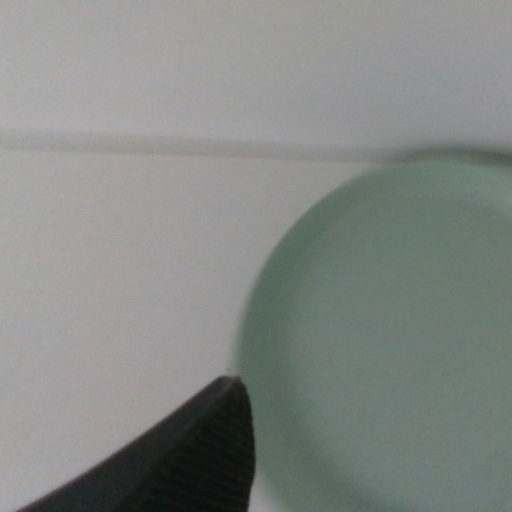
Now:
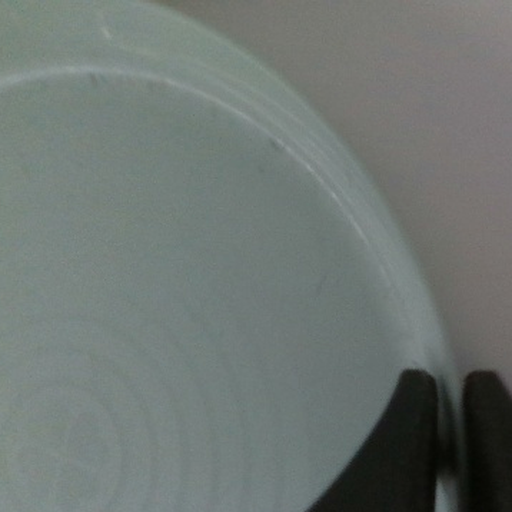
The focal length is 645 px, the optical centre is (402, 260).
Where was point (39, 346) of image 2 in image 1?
[417, 291]
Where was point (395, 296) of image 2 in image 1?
out of view
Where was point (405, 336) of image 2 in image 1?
out of view
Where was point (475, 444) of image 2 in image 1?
on the gripper
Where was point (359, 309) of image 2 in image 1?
out of view
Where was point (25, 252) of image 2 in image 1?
[415, 250]
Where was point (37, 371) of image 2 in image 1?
[414, 302]
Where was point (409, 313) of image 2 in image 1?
out of view
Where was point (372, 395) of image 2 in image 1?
out of view
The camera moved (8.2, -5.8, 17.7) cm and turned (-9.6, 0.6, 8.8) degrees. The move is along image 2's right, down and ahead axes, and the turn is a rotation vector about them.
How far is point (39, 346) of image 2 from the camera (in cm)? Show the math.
Match in image 1: (417, 291)
Lens distortion: small
Corrected for the turn = (417, 291) rotated by (9.6, -0.6, -8.8) degrees = (407, 181)
Shift in x = 407 - 39 = 368 px
Pixels from centre = 407 - 402 = 5 px
Depth = (focal length · move right - pixels from centre · move ahead) / shift = (645 · 8.2 - 5 · 17.7) / 368 = (5289 - 88.5) / 368 = 5200.5 / 368 = 14.1 cm
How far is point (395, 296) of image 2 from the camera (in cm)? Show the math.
Match in image 1: out of view, so can't triangulate
Depth ≈ 12.5 cm
